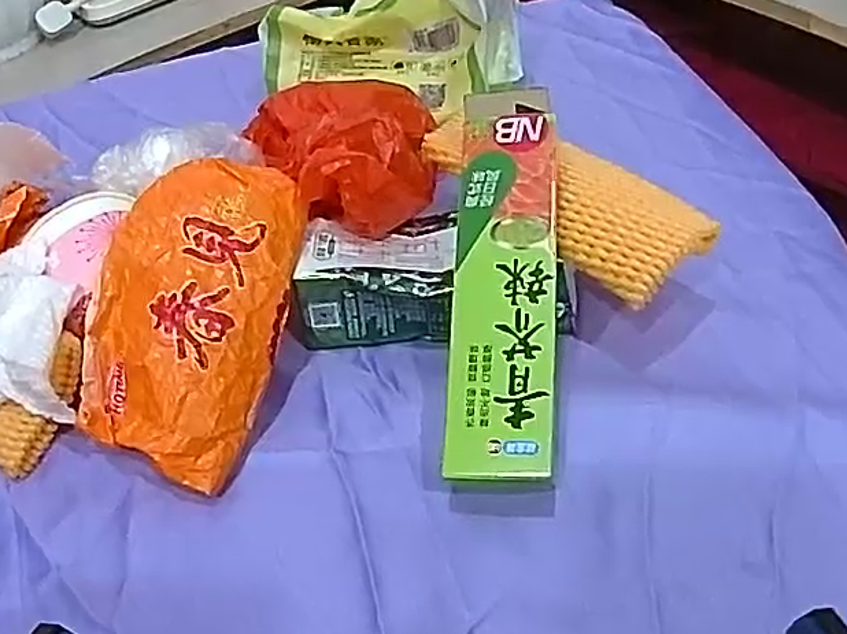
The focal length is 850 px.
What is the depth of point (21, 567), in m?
0.299
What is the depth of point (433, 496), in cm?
31.4
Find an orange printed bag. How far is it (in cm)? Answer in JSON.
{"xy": [192, 315], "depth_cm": 32.0}
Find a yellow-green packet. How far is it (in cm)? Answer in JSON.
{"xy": [392, 29], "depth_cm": 46.8}
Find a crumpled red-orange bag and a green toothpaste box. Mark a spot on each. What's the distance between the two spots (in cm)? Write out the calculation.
Crumpled red-orange bag: at (351, 152), depth ≈ 33.5 cm
Green toothpaste box: at (507, 296), depth ≈ 30.9 cm
Gap across the image ≈ 8.7 cm
Depth gap = 33.5 - 30.9 = 2.6 cm
Distance = √(gap across the image² + depth gap²) = √(8.7² + 2.6²) = 9.1 cm
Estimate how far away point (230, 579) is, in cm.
29.3
